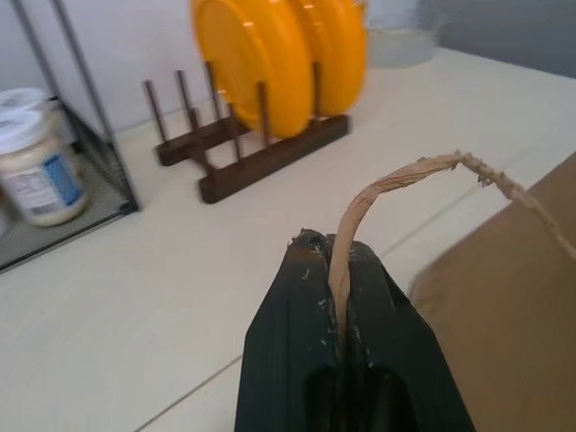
- Tell me which of the point at [103, 220] and the point at [404, 268] is more distant from the lens.
- The point at [103, 220]
- Say the depth of the point at [314, 284]. Roughly is fine.
- 68 mm
- Out of the point at [123, 231] and the point at [163, 281], which is closer in?
- The point at [163, 281]
- Please determine how far apart the point at [328, 60] and the point at [163, 281] are. Roughly is fine.
- 255 mm
- If I drew a straight line from the point at [103, 220] to the point at [404, 268], how long would it be? Roughly is fine.
- 280 mm
- How long would a straight line from the point at [182, 88] to the point at [123, 231] be? Roughly is fine.
- 168 mm
- How far is the point at [328, 60] from where the picture was taken? Roughly is fine.
- 376 mm
- How far is the point at [182, 88] from me, looking through this camera? Roughly is fine.
- 422 mm
